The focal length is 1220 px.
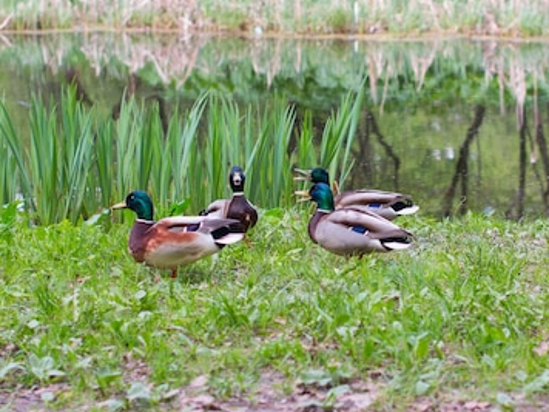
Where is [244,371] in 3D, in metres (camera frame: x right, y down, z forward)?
(-0.12, 0.63, 4.70)

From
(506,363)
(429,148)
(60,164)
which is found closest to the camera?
(506,363)

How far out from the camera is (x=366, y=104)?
13524 millimetres

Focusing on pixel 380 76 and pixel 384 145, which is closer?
pixel 384 145

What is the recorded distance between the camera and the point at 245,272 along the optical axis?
19.7 feet

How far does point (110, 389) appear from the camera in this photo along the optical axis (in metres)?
4.52

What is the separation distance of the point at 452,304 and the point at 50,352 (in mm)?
1673

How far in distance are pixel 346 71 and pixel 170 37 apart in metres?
4.92

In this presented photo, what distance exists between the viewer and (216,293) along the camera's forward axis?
554 cm

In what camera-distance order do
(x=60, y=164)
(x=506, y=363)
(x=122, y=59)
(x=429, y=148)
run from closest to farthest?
(x=506, y=363) < (x=60, y=164) < (x=429, y=148) < (x=122, y=59)

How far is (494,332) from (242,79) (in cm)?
1055

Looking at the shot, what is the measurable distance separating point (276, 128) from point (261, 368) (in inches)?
128

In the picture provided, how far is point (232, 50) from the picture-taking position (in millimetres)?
18251

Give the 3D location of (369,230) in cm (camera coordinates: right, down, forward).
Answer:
(46, 12, 585)

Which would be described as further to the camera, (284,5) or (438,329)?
(284,5)

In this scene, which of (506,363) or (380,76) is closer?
(506,363)

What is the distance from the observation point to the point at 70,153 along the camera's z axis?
7.42 meters

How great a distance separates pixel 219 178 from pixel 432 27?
38.8ft

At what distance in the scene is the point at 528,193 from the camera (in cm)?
932

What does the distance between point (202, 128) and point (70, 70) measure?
5.90m

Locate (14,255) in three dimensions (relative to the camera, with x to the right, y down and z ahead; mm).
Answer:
(-1328, 253, 6325)

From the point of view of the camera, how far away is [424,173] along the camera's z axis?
9978mm

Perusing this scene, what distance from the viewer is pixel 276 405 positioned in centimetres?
438
